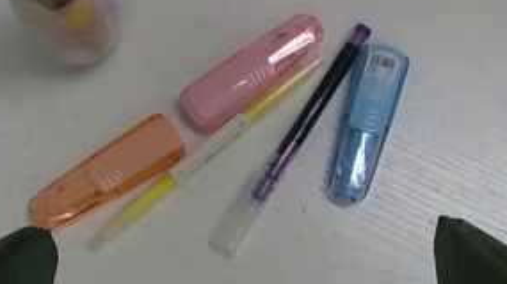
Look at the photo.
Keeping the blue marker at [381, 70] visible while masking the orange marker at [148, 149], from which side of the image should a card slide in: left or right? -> Left.
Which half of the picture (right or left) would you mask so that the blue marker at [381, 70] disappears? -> Right.
